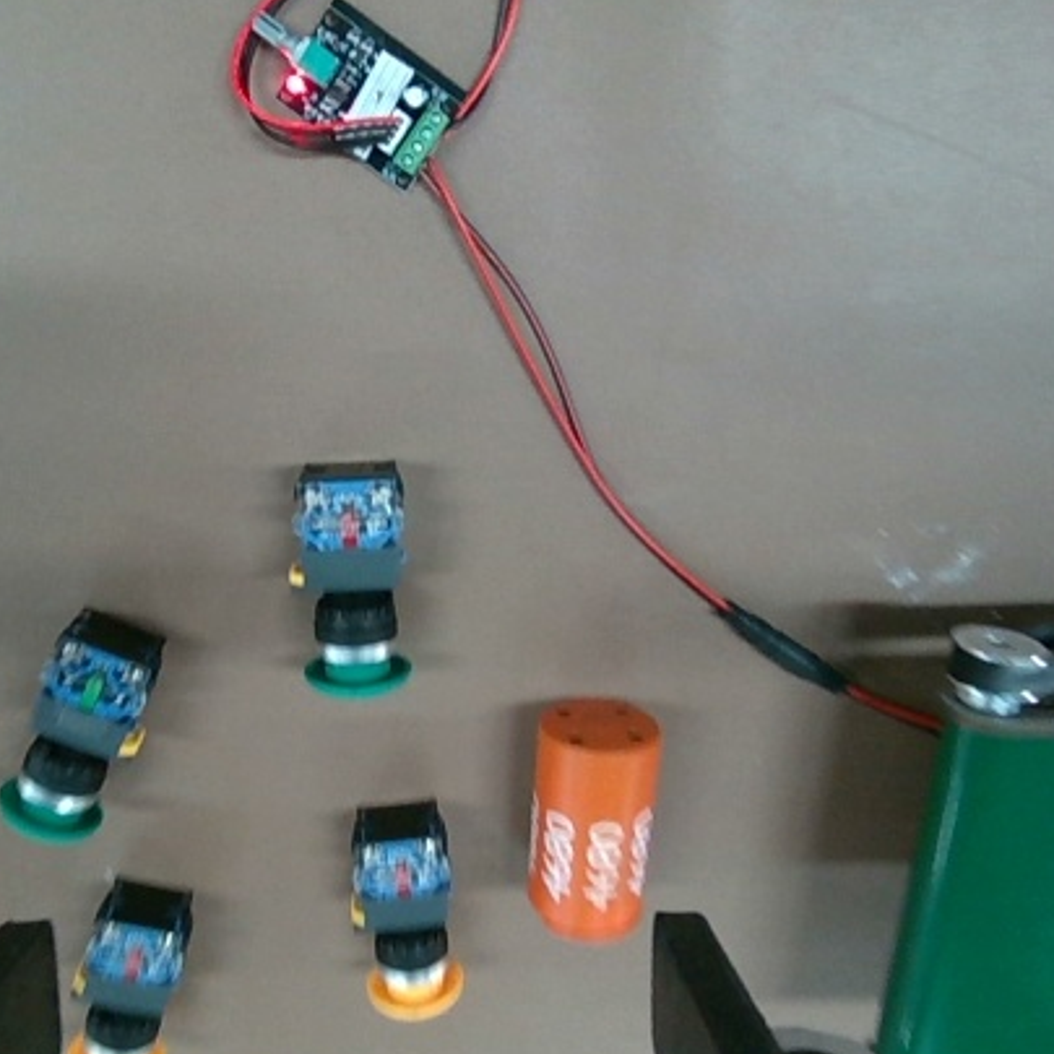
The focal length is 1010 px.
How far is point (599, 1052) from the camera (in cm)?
44.8
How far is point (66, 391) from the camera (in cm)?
34.1
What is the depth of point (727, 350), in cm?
34.8
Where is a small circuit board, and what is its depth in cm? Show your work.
Location: (355, 71)
Edges: (306, 46), (437, 144)
Span in pixels = sqrt((437 - 306)**2 + (144 - 46)**2) = 164 px
Real span ~ 4.8 cm
Distance from the camera = focal length * real span / span in pixels = 1010 * 4.8 / 164 = 29.6 cm
